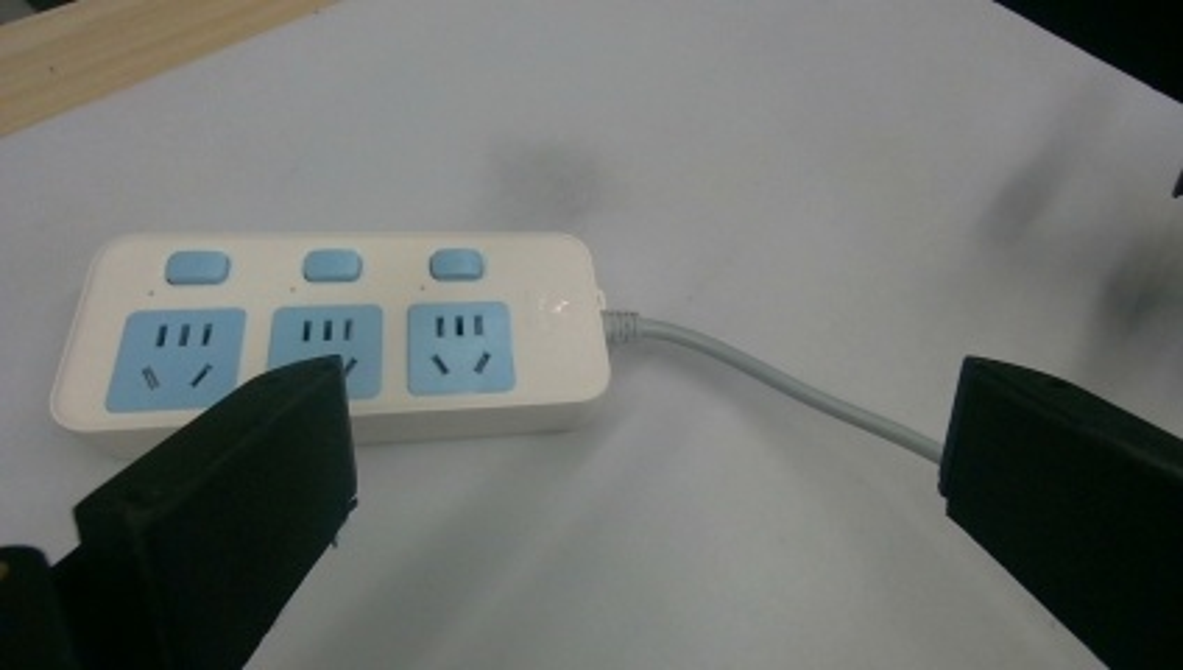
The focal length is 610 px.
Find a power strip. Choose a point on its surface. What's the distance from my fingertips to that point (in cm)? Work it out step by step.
Where the fingertips would meet: pixel (643, 375), depth ≈ 11.4 cm
Power strip: pixel (458, 319), depth ≈ 20.7 cm
Ahead = object depth − fingertip depth = 20.7 − 11.4 = 9.3 cm
Right of the fingertips ≈ -5.5 cm
Down from the fingertips ≈ -1.3 cm
Total distance = √(ahead² + right² + down²) = √(9.3² + (-5.5)² + (-1.3)²) = 10.9 cm
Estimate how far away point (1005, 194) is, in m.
0.337
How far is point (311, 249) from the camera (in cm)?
20.9
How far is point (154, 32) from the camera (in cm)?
30.9
